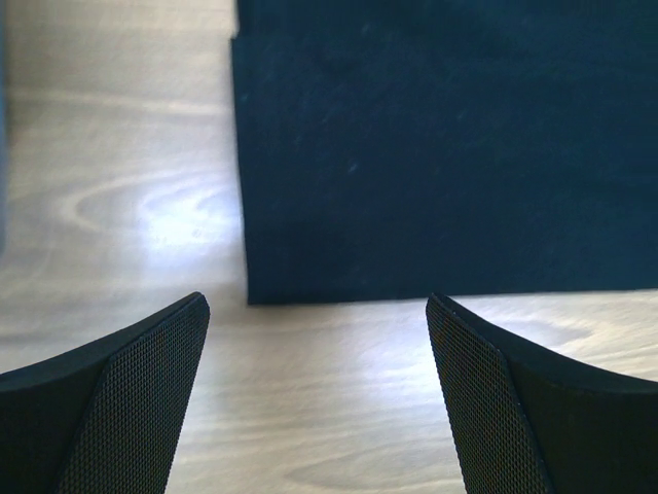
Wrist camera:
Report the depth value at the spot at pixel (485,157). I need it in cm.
22.6 cm

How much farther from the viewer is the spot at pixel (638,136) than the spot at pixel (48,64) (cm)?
5.0 cm

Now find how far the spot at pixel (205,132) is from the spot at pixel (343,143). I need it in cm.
7.2 cm

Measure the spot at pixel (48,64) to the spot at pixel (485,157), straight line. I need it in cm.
23.0 cm

